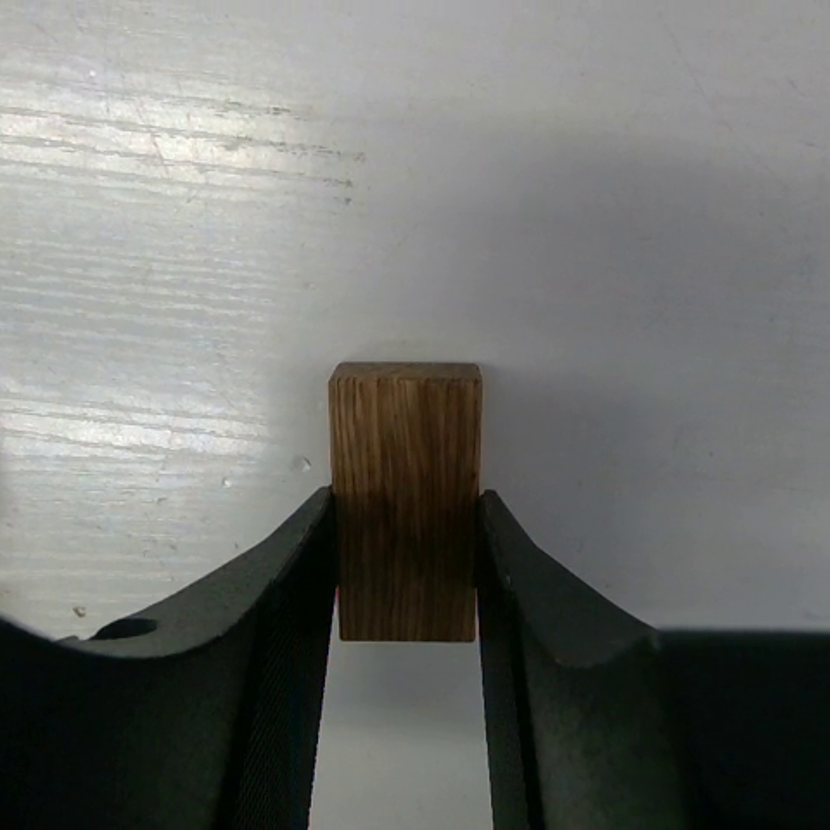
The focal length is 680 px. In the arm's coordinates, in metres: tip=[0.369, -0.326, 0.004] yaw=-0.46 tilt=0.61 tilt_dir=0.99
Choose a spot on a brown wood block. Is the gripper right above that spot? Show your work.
Brown wood block: at (405, 493)
Going straight down, the gripper lands at: (406, 499)
Offset right in the image ≈ -0.001 m
Offset up in the image ≈ 0.006 m
Image right, in the arm's axes = (cos(yaw), sin(yaw)) = (cos(-0.46), sin(-0.46)) = (0.896, -0.444)
Image up, in the arm's axes = (-sin(yaw), cos(yaw)) = (0.444, 0.896)
Move = offset right * image right + offset up * image up = -0.001 * (0.896, -0.444) + 0.006 * (0.444, 0.896) = (0.002, 0.006) m
Goal = tip + move = (0.369, -0.326) + (0.002, 0.006) = (0.371, -0.320) m
Distance to move = sqrt(0.002^2 + 0.006^2) = 0.006 m
Lined up (within 0.02 m)? 0.006 < 0.02, so yes
